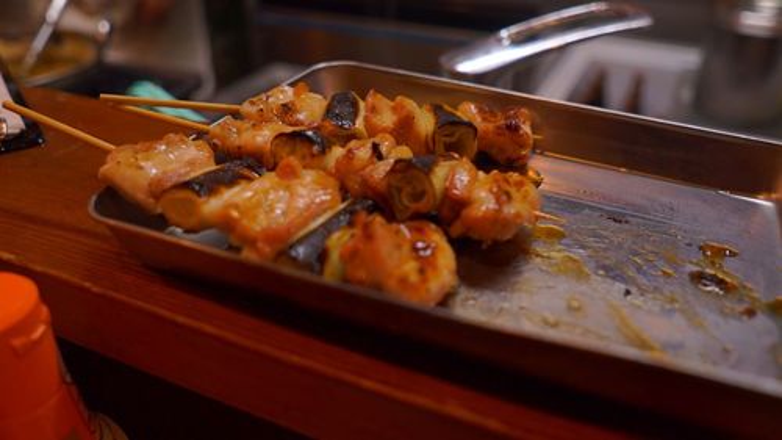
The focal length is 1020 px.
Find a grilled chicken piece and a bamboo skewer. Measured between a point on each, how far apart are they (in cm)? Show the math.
Grilled chicken piece: at (393, 259), depth ≈ 29.3 cm
Bamboo skewer: at (171, 104), depth ≈ 36.3 cm
Gap in the image plane ≈ 9.5 cm
Depth gap = 36.3 - 29.3 = 7.0 cm
Total distance = √(gap in the image plane² + depth gap²) = √(9.5² + 7.0²) = 11.8 cm
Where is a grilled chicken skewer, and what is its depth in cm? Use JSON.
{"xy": [376, 121], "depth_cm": 36.0}
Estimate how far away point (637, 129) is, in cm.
37.4
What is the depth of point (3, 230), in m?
0.335
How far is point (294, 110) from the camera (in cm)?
36.6
